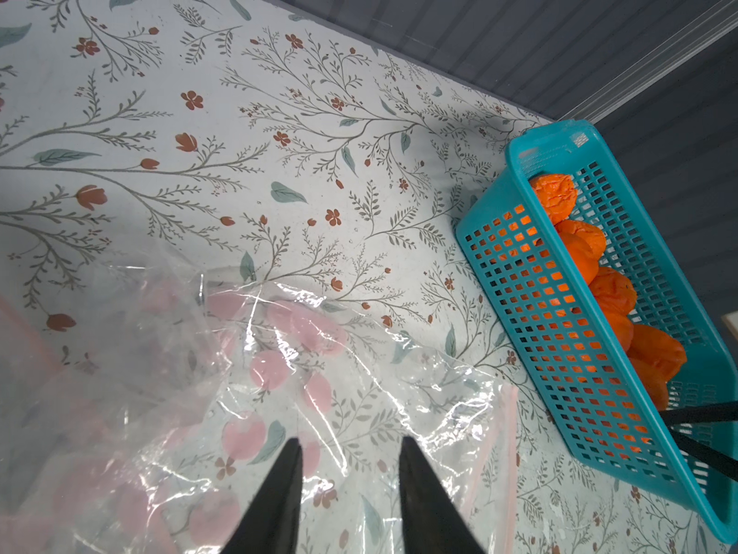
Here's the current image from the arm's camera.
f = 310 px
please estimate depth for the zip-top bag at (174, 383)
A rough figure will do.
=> 18 cm
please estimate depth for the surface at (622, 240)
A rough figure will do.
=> 43 cm
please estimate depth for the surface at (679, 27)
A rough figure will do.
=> 57 cm
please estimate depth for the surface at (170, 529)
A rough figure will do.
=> 16 cm
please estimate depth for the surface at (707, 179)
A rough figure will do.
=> 58 cm
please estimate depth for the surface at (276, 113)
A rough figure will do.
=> 28 cm
